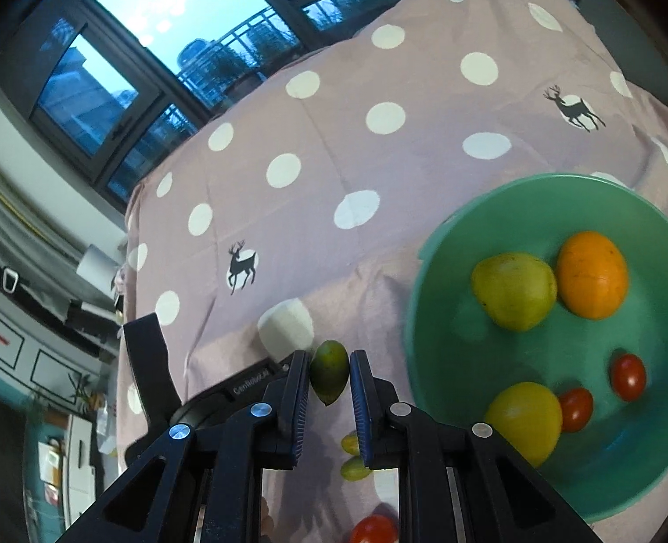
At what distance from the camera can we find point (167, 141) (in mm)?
966

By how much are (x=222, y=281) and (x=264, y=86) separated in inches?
16.15

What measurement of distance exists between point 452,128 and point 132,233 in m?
0.72

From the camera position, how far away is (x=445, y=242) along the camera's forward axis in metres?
0.16

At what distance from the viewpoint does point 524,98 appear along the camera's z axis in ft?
0.91

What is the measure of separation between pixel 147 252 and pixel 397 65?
0.64 meters

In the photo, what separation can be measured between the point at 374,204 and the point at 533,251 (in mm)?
205

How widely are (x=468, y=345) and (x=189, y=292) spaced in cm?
44.9

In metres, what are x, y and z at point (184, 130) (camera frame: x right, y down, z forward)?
(-0.656, -0.642, 0.953)

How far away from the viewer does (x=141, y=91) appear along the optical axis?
717 mm

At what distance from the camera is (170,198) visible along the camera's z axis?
52.4 centimetres

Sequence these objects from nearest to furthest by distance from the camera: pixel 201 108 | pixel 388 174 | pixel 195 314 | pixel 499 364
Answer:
pixel 499 364, pixel 388 174, pixel 195 314, pixel 201 108

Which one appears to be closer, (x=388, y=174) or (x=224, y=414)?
(x=224, y=414)

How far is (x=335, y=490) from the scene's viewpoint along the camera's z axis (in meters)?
0.16

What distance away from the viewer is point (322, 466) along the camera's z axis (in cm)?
17.6

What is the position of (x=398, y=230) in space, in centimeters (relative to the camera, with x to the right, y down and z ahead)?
(6.9, -4.5, 28.5)

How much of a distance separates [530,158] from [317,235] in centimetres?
29.0

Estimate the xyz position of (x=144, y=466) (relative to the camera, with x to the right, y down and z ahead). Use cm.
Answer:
(-4.9, 4.9, 4.3)

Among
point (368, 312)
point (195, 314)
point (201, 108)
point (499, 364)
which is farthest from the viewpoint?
point (201, 108)

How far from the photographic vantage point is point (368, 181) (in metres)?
0.36

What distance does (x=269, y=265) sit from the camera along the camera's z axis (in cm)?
37.2

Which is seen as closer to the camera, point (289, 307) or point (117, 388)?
point (289, 307)

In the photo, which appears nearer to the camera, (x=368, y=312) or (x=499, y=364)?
(x=499, y=364)
